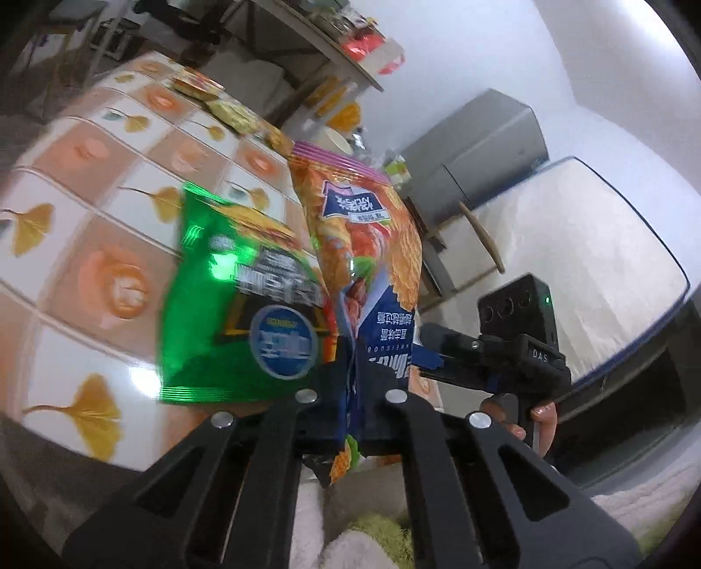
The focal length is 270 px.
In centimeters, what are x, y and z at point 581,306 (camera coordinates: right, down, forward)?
(130.4, 15.8, 111.3)

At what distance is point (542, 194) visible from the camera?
5.169 ft

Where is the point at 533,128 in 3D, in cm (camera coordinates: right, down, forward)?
(139.3, -116.2, 147.4)

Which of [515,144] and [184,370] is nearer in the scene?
[184,370]

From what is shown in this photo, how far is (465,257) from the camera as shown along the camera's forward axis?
177.6cm

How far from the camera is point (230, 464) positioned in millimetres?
53

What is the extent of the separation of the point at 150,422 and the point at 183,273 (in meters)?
0.107

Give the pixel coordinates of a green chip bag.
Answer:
(244,314)

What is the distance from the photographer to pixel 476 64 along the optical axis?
5.237 ft

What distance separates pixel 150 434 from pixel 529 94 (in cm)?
307.9

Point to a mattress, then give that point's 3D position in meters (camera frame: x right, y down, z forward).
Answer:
(570, 244), at (1.398, -0.222, 1.297)

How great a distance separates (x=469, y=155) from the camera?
1.694 meters

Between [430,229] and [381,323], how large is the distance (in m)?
1.473

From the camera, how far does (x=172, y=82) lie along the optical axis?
0.271 meters

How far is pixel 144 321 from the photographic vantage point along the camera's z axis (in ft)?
0.451

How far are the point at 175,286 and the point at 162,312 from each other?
0.022m

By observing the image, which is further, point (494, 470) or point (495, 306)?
point (495, 306)

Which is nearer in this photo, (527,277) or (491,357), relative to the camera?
(491,357)

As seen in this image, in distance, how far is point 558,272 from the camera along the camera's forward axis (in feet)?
4.231

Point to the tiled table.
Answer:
[86,184]

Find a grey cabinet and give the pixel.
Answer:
(478, 144)
